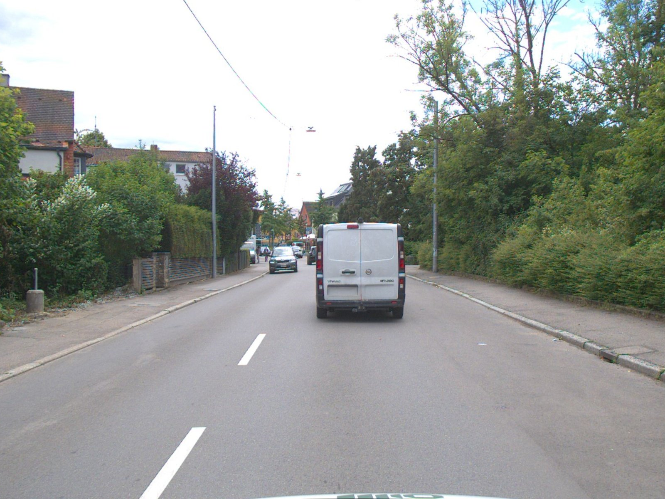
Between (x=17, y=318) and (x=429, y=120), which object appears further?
(x=429, y=120)

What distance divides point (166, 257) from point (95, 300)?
4878 mm

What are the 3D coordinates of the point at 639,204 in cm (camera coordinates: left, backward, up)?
(-691, -1486, 97)

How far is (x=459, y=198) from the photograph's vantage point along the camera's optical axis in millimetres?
30950

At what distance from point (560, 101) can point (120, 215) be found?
55.5ft

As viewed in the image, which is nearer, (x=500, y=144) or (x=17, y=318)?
(x=17, y=318)

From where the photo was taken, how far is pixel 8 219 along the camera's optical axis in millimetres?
17072

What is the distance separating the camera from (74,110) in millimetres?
40335

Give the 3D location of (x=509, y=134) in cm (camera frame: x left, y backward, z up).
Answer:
(-690, -2589, 427)

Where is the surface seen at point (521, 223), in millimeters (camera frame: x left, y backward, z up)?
(-6889, -24229, 892)

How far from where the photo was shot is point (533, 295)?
19113mm

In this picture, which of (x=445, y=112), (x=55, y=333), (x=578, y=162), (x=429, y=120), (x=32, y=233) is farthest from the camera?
(x=429, y=120)

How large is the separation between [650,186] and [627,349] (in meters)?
6.32

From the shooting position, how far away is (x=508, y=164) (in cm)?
2602

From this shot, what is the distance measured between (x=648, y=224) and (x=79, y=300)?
1496 cm

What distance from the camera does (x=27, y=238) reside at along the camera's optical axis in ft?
62.1

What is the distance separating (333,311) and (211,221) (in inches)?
825

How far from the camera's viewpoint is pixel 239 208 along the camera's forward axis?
1517 inches

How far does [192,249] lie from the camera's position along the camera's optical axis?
28055 millimetres

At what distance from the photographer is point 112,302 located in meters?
19.5

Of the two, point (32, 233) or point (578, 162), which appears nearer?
point (32, 233)

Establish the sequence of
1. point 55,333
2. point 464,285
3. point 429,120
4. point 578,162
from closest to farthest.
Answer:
point 55,333
point 464,285
point 578,162
point 429,120

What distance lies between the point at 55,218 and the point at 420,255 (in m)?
28.2
